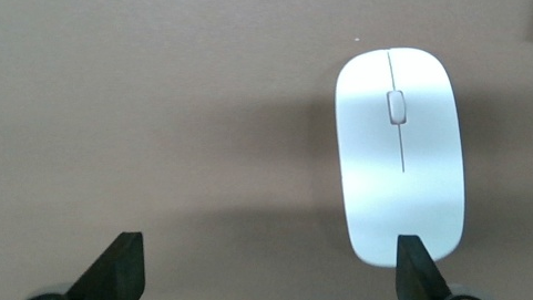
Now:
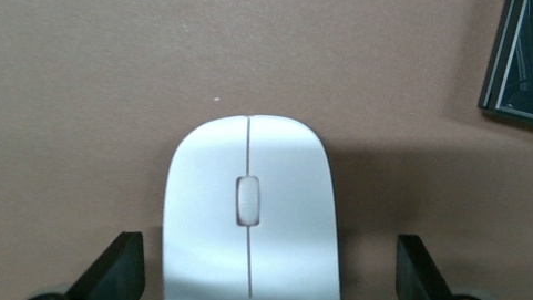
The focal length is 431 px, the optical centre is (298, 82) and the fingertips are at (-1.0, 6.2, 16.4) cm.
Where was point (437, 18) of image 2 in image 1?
out of view
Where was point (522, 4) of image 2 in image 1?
out of view
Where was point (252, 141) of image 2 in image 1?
[393, 67]
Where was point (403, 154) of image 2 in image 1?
[495, 74]
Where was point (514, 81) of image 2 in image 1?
out of view
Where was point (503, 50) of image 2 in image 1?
out of view
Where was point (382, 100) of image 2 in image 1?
[479, 30]
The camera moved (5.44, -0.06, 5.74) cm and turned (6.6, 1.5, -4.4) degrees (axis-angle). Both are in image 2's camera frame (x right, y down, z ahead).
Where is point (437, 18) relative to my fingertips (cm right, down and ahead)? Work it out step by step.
Same point in image 1: out of view, so can't triangulate
Depth by eye: about 15.9 cm
Right of the camera = (x - centre x) * depth / focal length = (437 - 298) * 15.9 / 431 = 5.1 cm
Down from the camera = (y - centre y) * depth / focal length = (18 - 82) * 15.9 / 431 = -2.4 cm
Offset = (right, down, depth) - fingertips = (5.1, -2.4, 15.9) - (-1.0, 6.2, 16.4) = (6.1, -8.6, -0.5) cm
Would the fingertips close on that exact spot? no
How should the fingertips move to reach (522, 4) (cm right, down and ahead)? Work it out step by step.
Same point in image 1: out of view, so can't triangulate
Depth by eye: about 14.7 cm
Right of the camera = (x - centre x) * depth / focal length = (522 - 298) * 14.7 / 431 = 7.6 cm
Down from the camera = (y - centre y) * depth / focal length = (4 - 82) * 14.7 / 431 = -2.7 cm
Offset = (right, down, depth) - fingertips = (7.6, -2.7, 14.7) - (-1.0, 6.2, 16.4) = (8.6, -8.9, -1.7) cm
Would the fingertips close on that exact spot? no
